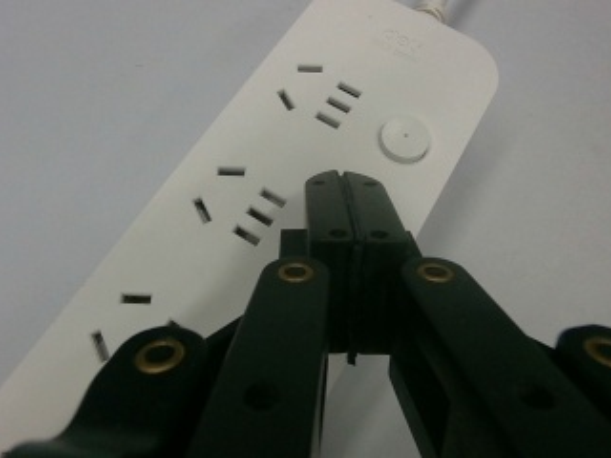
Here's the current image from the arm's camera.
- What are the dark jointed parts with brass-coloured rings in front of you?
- My gripper's fingers and linkages
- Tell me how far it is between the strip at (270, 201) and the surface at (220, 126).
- 1.1 in
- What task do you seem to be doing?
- I seem to be reaching toward a power strip with my gripper closed, perhaps to press its button.
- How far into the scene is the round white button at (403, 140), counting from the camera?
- 4.8 in
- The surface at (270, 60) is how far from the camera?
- 5.2 in
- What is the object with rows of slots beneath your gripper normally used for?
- It is normally used to supply electricity to several plugged-in devices at once.
